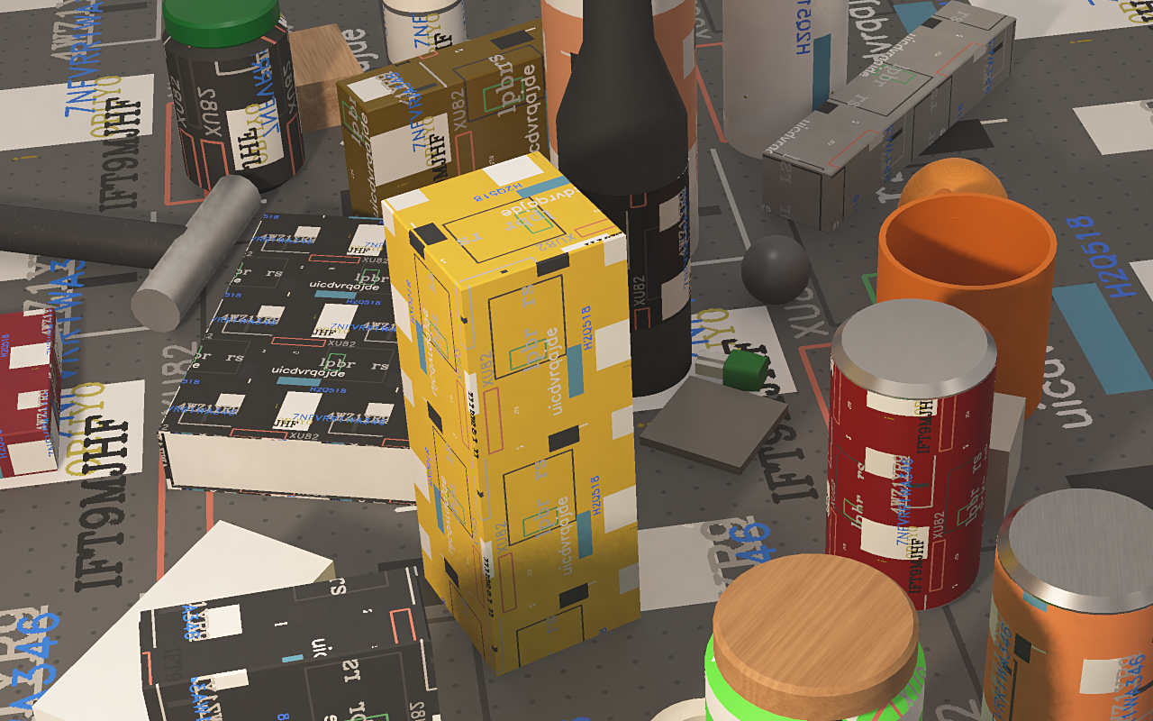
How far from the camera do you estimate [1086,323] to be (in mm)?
1093

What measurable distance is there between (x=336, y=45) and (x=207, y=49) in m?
0.14

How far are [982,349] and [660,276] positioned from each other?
19.4 cm

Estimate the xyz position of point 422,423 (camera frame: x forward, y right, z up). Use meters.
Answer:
(0.893, -0.062, -0.025)

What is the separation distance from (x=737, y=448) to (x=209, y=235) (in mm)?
314

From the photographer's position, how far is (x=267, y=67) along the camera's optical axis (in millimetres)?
1180

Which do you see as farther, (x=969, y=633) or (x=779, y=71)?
(x=779, y=71)

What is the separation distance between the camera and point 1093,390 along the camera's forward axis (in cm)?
105.0

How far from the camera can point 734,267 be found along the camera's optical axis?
1.15 metres

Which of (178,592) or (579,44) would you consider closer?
(178,592)

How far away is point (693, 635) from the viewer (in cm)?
92.9

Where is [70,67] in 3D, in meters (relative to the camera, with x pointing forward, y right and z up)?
(1.352, -0.310, 0.180)

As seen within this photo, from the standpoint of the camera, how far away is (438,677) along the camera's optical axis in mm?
916

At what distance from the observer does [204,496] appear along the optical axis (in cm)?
101.7

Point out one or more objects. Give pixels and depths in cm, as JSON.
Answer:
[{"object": "plug", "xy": [734, 369], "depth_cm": 105.5}, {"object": "ball", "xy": [776, 269], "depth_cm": 109.4}]

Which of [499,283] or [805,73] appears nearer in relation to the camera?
[499,283]

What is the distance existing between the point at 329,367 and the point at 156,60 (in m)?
0.40

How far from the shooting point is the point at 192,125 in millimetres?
1197
